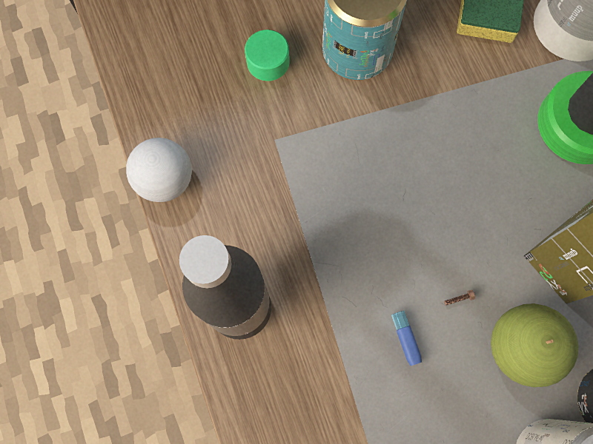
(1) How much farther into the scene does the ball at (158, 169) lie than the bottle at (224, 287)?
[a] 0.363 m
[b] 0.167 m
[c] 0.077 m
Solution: b
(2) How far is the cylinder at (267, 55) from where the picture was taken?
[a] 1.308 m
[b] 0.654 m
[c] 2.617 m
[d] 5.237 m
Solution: b
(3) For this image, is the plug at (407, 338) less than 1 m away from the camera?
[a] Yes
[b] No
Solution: a
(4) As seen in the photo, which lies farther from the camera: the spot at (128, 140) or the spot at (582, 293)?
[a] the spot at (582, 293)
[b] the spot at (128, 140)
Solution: b
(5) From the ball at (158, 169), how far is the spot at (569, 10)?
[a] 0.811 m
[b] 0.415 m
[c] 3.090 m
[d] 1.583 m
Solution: b
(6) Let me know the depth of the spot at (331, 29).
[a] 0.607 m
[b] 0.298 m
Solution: a
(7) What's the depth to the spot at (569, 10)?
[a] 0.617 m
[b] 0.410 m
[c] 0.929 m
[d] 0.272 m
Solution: a
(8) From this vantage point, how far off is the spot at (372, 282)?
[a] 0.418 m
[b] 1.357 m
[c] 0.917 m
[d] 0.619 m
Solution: d
